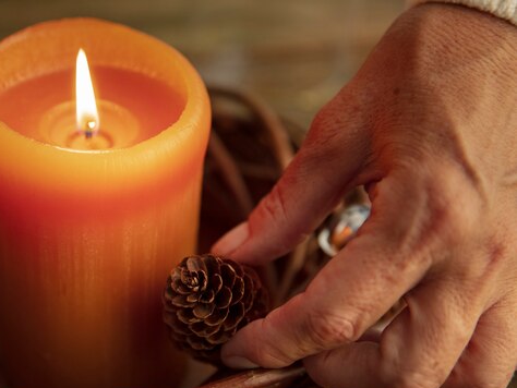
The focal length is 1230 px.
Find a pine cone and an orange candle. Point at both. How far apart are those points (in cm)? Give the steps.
Pine cone: at (211, 303), depth ≈ 34.5 cm
Orange candle: at (87, 202), depth ≈ 33.8 cm
Gap in the image plane ≈ 4.4 cm
Depth gap = 34.5 - 33.8 = 0.7 cm
Total distance = √(gap in the image plane² + depth gap²) = √(4.4² + 0.7²) = 4.5 cm
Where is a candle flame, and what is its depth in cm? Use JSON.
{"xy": [85, 98], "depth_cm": 35.3}
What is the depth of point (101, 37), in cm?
38.1
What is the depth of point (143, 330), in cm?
37.2
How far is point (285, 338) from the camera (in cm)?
33.0
